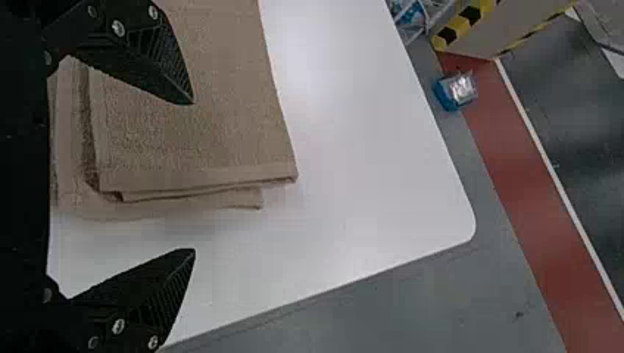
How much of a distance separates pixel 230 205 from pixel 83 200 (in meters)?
0.105

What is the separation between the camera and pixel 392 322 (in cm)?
139.6

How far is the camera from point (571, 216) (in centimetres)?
235.5

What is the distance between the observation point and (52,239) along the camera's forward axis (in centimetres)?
22.0

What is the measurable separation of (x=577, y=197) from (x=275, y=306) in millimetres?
3070

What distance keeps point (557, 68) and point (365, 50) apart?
13.517 ft

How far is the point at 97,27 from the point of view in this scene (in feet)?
0.379

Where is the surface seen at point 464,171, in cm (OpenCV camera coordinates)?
(91.9, -2.4, 198.5)

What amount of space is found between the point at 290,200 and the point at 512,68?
332.9 cm

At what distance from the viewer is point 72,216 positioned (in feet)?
0.753

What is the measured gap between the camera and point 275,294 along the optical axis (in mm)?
280

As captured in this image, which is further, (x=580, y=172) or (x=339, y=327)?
(x=580, y=172)

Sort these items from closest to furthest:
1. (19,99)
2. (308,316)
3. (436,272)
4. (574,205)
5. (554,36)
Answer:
(19,99)
(308,316)
(436,272)
(574,205)
(554,36)

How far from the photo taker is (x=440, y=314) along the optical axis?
1.536 meters

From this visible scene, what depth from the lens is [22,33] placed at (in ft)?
0.283

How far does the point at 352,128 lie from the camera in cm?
40.2

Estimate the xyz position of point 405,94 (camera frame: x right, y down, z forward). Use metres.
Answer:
(0.135, -0.122, 0.485)

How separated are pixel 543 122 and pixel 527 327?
1.821 metres

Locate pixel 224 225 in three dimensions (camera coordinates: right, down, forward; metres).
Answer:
(-0.081, 0.045, 0.281)

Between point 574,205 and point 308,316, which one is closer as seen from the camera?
point 308,316

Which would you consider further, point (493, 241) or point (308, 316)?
point (493, 241)

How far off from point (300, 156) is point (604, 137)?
4.374 meters

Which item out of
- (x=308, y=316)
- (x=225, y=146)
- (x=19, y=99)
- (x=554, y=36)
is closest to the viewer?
(x=19, y=99)
